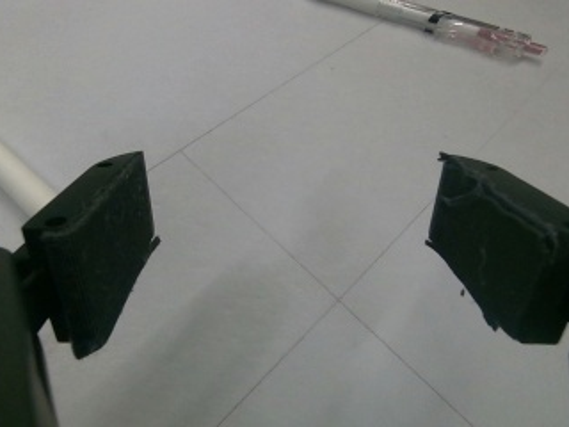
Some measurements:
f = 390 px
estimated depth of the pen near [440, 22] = 226 mm
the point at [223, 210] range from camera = 155 mm
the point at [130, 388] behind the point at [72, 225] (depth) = 50 mm
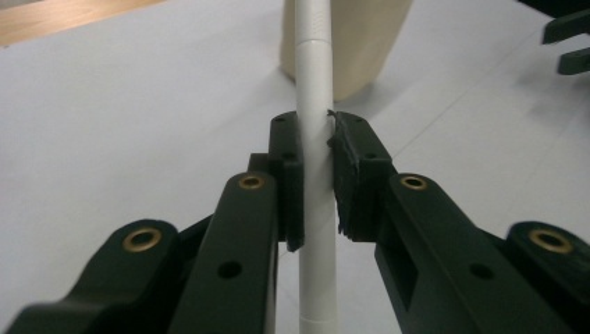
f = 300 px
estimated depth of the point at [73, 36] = 282 mm
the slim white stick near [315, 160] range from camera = 97 mm
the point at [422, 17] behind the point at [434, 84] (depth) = 77 mm
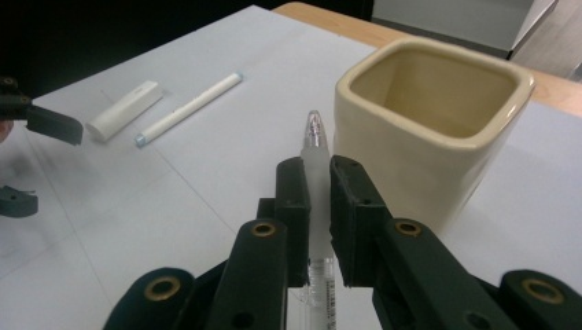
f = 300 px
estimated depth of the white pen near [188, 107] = 325 mm
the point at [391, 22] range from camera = 1712 mm
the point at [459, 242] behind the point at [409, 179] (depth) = 57 mm
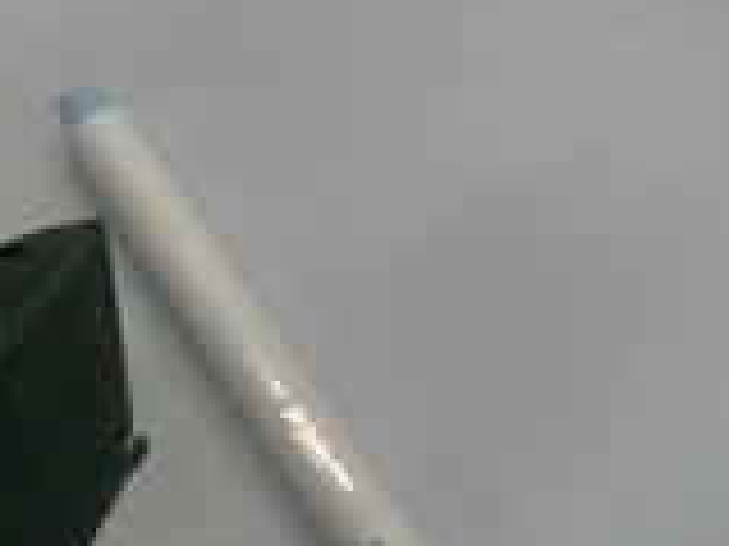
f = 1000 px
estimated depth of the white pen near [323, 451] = 156 mm
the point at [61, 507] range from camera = 90 mm
